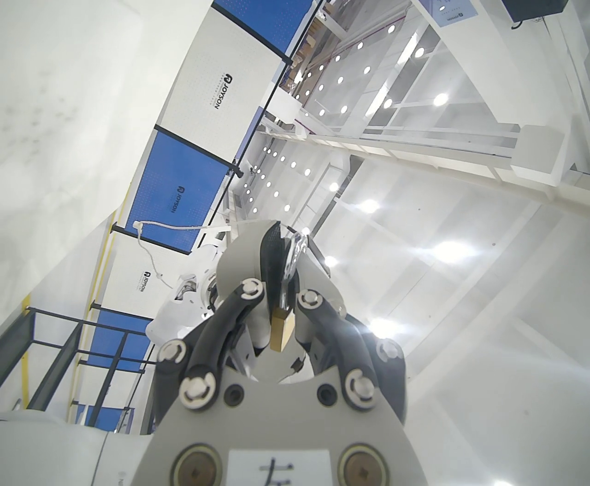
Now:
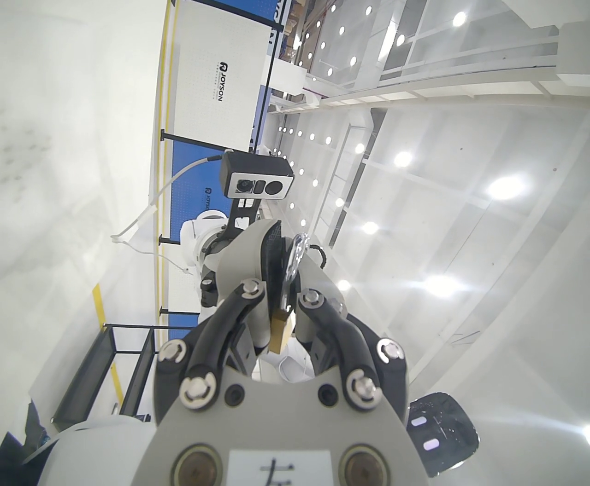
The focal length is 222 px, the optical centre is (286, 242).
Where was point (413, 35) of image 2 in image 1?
[399, 102]
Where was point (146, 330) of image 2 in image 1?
[74, 324]
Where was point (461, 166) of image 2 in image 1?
[416, 224]
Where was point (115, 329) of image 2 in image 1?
[38, 316]
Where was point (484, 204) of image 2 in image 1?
[430, 261]
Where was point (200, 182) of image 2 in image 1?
[174, 179]
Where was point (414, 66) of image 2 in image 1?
[394, 128]
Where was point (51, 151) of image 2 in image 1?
[72, 125]
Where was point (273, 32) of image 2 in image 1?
[282, 63]
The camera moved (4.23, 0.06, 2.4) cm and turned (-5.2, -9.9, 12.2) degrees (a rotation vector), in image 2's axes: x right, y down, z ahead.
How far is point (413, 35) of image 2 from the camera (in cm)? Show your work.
Match in image 1: (399, 102)
Lens distortion: too large to triangulate
Estimated depth: about 679.1 cm
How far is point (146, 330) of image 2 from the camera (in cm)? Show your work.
Match in image 1: (74, 324)
Lens distortion: too large to triangulate
Estimated depth: about 339.7 cm
